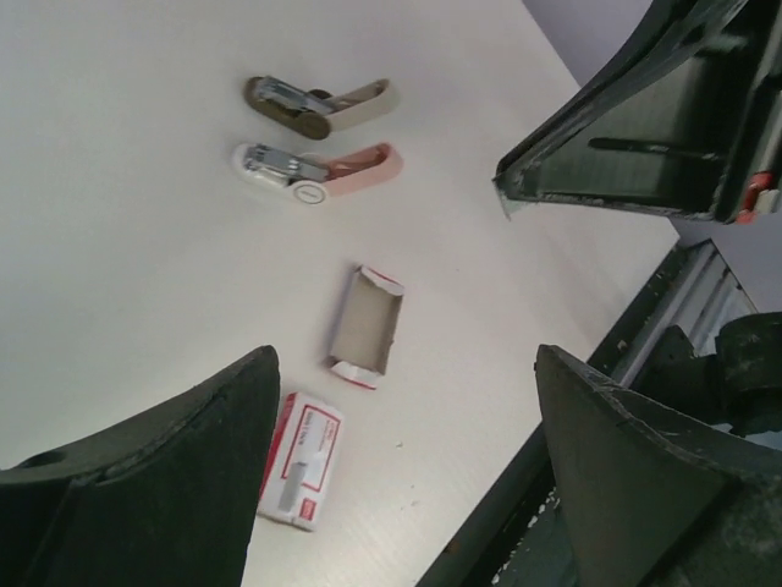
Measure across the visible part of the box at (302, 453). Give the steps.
Physical size ≈ 6.6 cm
Endpoints: (283, 521), (318, 400)
Apparent size = √((318 - 283)² + (521 - 400)²) = 126 px
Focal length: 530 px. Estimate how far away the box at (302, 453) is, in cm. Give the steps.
Distance from the camera = focal length × physical size / apparent size = 530 × 6.6 / 126 = 27.8 cm
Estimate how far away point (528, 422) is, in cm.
41.8
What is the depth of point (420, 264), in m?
0.41
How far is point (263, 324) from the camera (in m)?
0.32
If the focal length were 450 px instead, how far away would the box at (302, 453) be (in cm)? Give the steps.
Distance from the camera = focal length × physical size / apparent size = 450 × 6.6 / 126 = 23.6 cm
